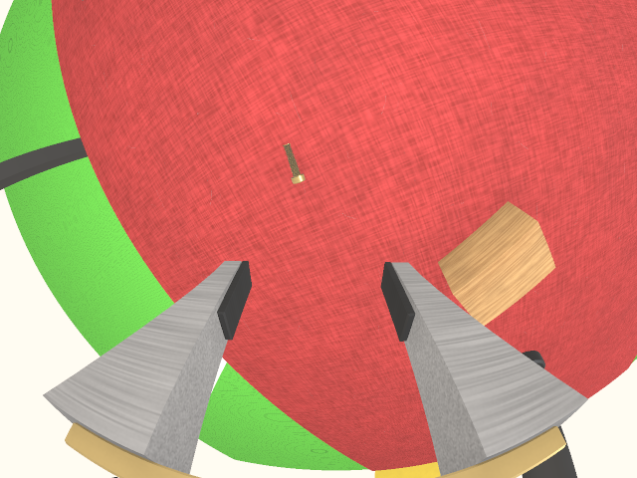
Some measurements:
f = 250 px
Input: Compared with the jaws, is the block on the left or the right?
Output: Right.
Input: How much does the wrist need to advance for the fingertips to be even with the block?
Output: 4.1 centimetres.
Input: Question for the scene: gripper goes 3.9 centimetres ahead in its facing direction — is the bolt still beyond it?
Output: Yes.
Input: Give the distance from the end effector fingertips to the spot at (x=324, y=180).
Output: 10.1 centimetres.
Input: Do you need to move left to be aligned with the bolt?
Output: Yes.
